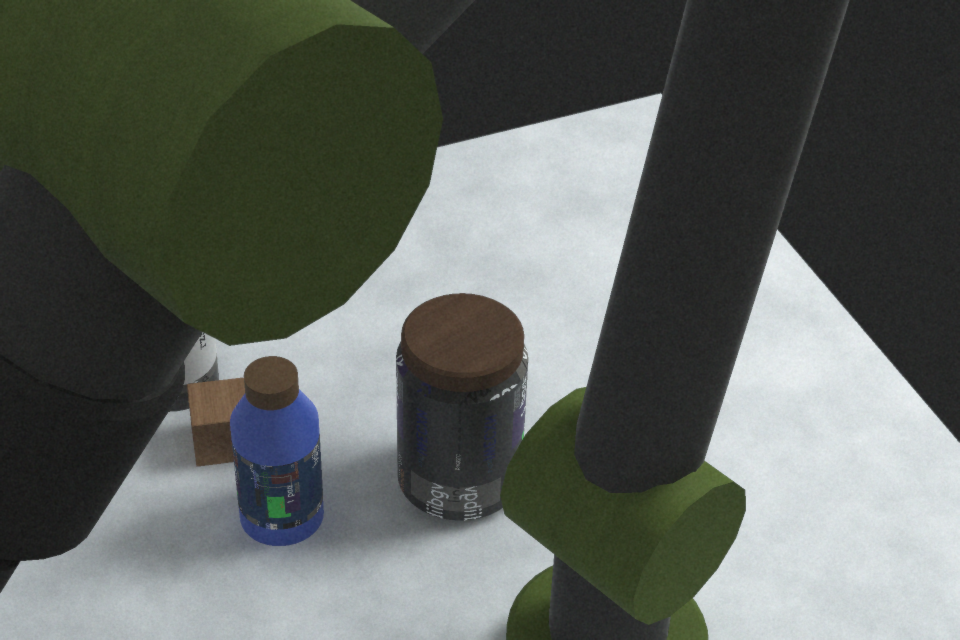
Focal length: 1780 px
- camera-to-jar located at (x=459, y=404) distance: 38.9 in.
- the surface at (x=580, y=585) distance to camera: 35.4 in.
- the cube located at (x=213, y=418) distance from lens: 42.1 in.
- the bottle located at (x=277, y=455) distance from viewpoint: 39.1 in.
- the surface at (x=484, y=287) range from camera: 48.0 in.
- closer one (the surface at (x=499, y=487), the surface at (x=552, y=123)): The surface at (x=499, y=487).
